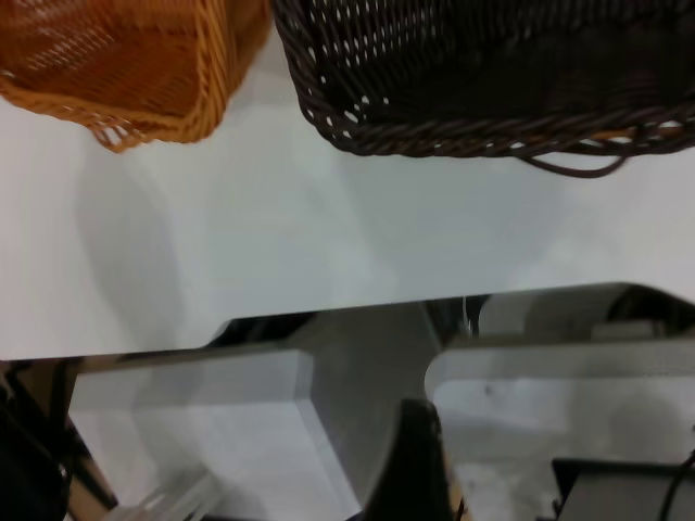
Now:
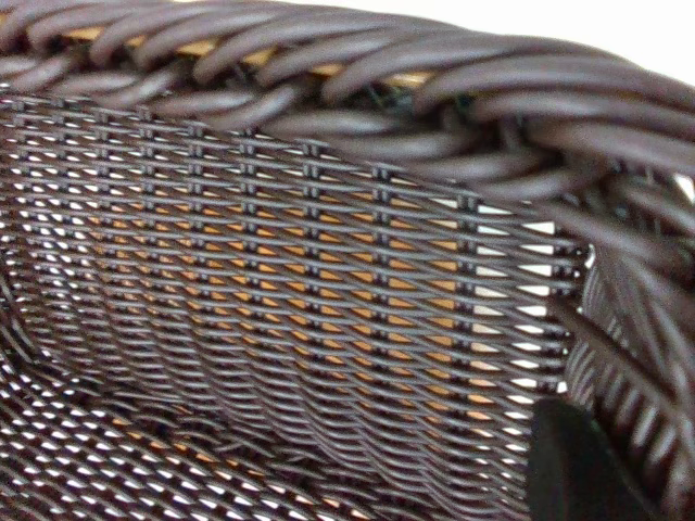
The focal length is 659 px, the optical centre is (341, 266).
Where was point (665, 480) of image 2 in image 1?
on the gripper
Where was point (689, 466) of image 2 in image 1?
moved
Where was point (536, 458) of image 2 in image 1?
on the gripper
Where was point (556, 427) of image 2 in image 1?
on the gripper
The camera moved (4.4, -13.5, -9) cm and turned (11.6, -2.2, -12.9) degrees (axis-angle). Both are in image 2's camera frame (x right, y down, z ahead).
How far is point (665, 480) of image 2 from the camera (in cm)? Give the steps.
Match in image 1: it moves with the camera, so can't triangulate
Estimated depth ~ 11.3 cm
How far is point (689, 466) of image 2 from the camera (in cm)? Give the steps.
Match in image 1: it moved, so can't triangulate
Estimated depth ~ 10.5 cm
